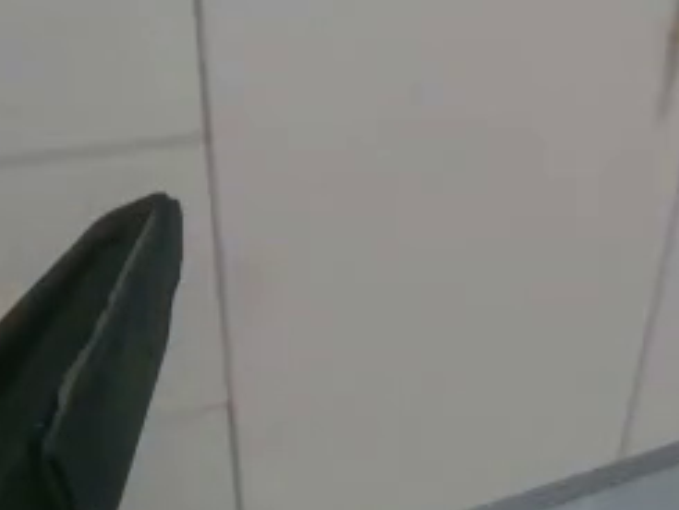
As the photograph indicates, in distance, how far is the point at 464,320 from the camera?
829 mm

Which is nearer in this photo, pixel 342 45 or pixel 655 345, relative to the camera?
pixel 342 45

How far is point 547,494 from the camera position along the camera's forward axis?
3.460 ft

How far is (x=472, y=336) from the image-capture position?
84.9cm

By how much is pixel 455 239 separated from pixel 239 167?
20.8 centimetres

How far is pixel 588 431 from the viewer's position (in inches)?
39.81

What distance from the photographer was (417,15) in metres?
0.646

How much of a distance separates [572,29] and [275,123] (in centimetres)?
24.7

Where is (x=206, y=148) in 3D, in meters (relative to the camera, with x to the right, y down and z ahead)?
(-0.089, -0.074, 0.647)

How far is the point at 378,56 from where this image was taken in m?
0.654

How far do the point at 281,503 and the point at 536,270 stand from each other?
0.327m

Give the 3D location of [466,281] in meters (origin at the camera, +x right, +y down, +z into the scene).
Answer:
(0.115, 0.024, 0.803)

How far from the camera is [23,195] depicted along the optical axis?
61.7 centimetres

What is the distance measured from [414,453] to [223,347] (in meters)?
0.268

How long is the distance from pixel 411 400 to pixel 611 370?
9.64 inches

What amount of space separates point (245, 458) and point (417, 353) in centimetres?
17.9

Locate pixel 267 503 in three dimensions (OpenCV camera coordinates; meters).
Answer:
(-0.064, 0.233, 0.870)

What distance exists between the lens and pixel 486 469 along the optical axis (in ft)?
3.205

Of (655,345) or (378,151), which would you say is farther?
(655,345)

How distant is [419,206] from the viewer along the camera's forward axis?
73.9cm
